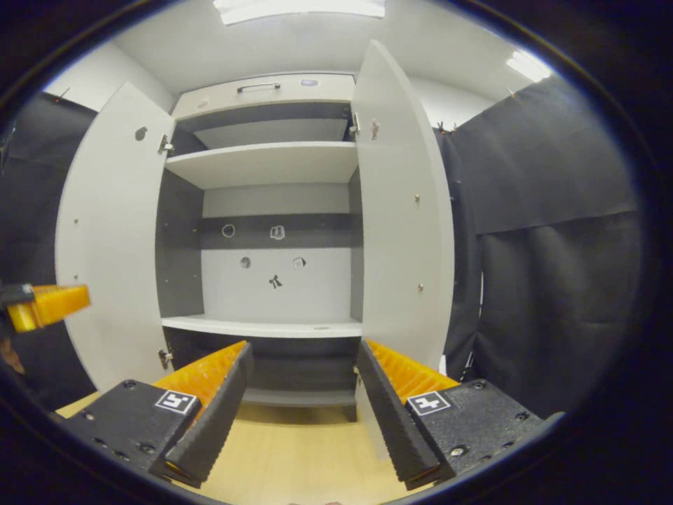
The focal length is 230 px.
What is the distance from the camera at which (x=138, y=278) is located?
33.1 cm

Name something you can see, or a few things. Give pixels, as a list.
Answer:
- floor (289, 449)

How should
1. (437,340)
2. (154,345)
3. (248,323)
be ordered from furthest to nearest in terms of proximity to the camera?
(248,323) → (154,345) → (437,340)

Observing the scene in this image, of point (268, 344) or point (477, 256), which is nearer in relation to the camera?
point (268, 344)

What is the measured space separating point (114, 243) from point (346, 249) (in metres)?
0.65

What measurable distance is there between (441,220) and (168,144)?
0.61 metres

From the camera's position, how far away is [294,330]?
470 mm

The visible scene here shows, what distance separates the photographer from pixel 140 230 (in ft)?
1.12

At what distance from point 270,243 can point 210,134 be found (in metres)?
0.46

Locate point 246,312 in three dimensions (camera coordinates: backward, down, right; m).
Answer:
(-0.699, 0.234, -0.304)

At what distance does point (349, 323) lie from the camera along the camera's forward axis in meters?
0.57

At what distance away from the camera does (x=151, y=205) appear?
0.37 meters

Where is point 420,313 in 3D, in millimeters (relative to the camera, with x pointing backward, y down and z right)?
(-212, 69, 88)

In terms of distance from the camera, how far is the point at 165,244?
45.1cm

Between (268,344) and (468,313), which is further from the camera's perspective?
(468,313)

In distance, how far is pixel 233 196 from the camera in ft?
2.27

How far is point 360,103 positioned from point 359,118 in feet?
0.14

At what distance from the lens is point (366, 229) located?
43.2cm
